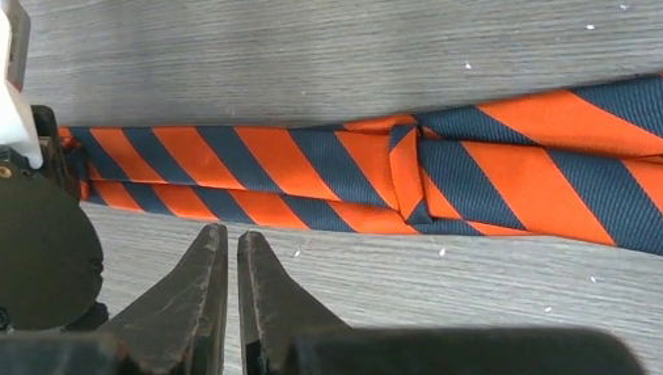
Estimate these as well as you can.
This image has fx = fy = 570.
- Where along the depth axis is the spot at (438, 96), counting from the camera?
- 9.9 inches
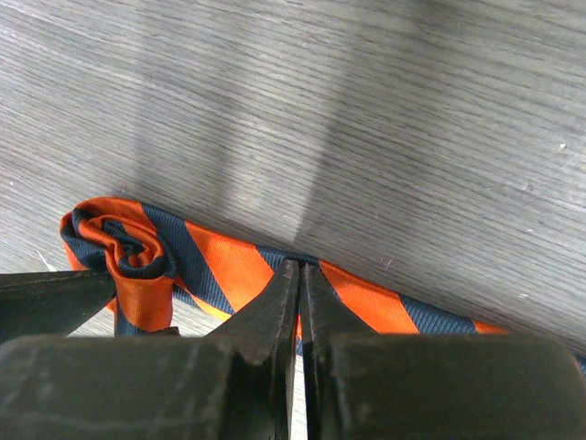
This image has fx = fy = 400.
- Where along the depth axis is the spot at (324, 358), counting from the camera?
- 1.6 inches
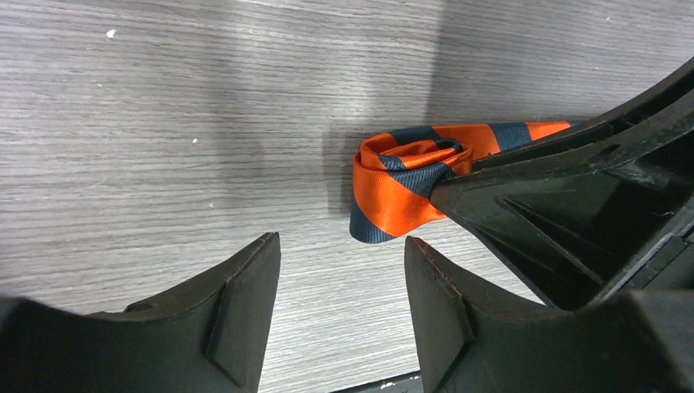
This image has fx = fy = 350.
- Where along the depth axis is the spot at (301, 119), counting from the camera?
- 6.2 inches
